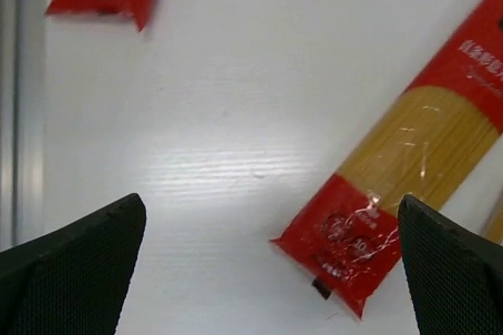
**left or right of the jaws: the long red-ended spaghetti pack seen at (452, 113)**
Hmm, right.

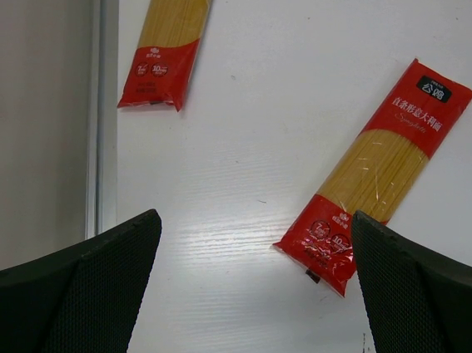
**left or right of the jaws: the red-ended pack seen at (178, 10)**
Hmm, left.

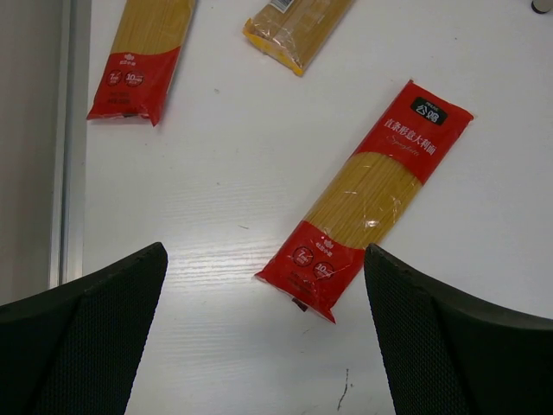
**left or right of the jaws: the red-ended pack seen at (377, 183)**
Hmm, right.

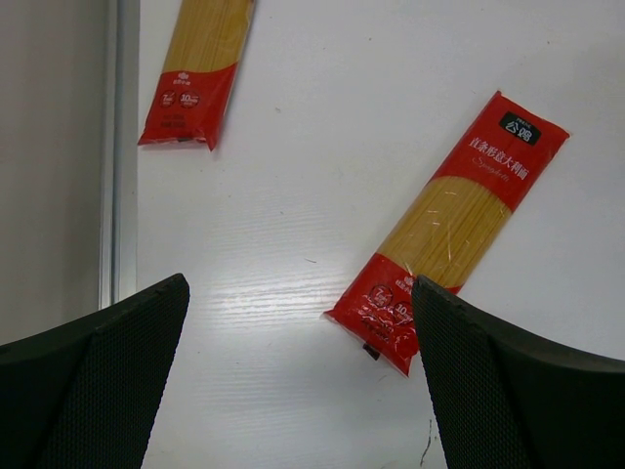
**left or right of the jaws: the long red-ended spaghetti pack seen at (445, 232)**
Hmm, right.

